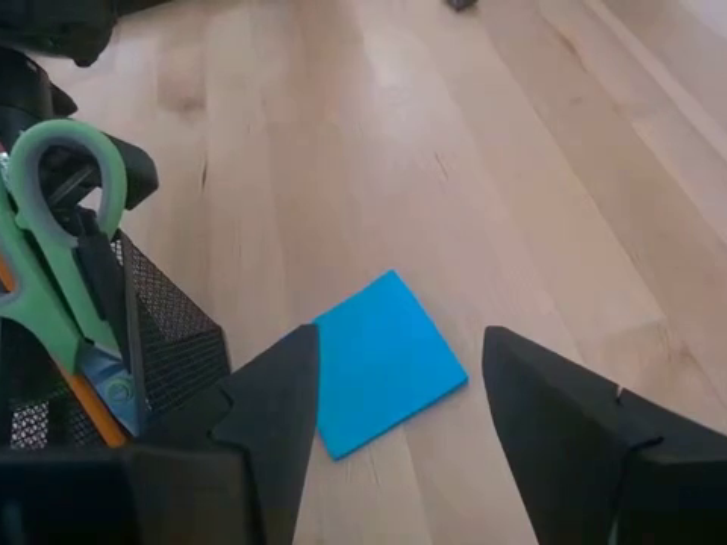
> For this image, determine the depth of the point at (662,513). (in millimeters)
I'd estimate 54 mm.
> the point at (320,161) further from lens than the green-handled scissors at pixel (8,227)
Yep
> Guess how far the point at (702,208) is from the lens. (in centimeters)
Maybe 26.9 cm.
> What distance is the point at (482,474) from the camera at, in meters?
Looks like 0.219 m.
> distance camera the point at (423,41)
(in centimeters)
Looks like 40.5 cm.
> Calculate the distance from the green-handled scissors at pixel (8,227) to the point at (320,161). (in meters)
About 0.206 m apart.
